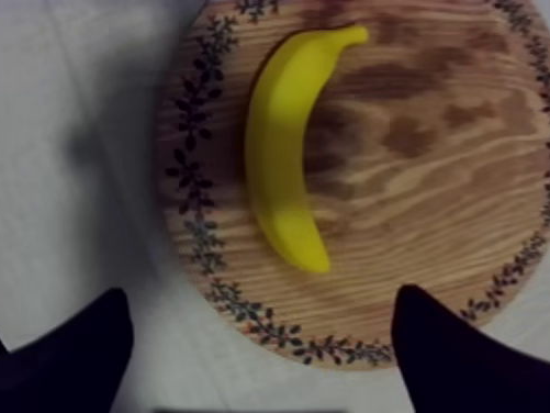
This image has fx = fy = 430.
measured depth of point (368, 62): 0.241 metres
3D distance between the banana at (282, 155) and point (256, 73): 0.051 metres
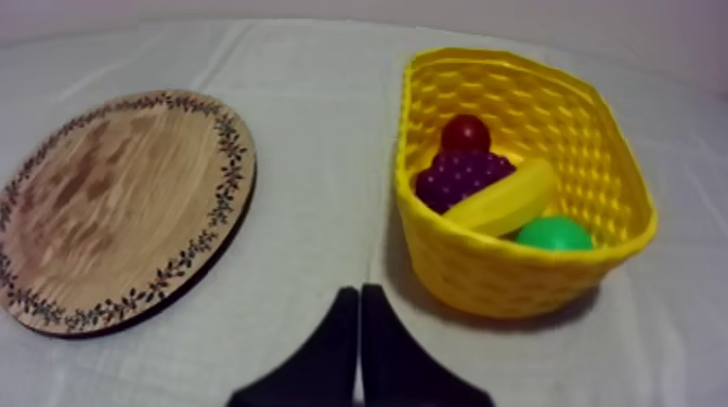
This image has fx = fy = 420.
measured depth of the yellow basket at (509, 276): 0.231 metres
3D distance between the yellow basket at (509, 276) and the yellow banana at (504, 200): 0.077 metres
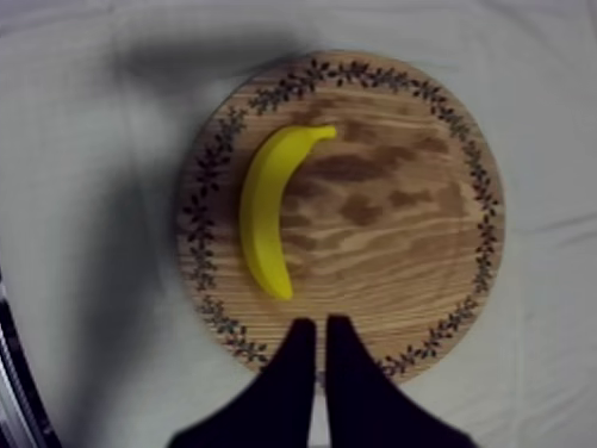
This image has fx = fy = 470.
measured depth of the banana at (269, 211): 0.348 metres
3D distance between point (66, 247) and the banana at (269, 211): 0.170 metres
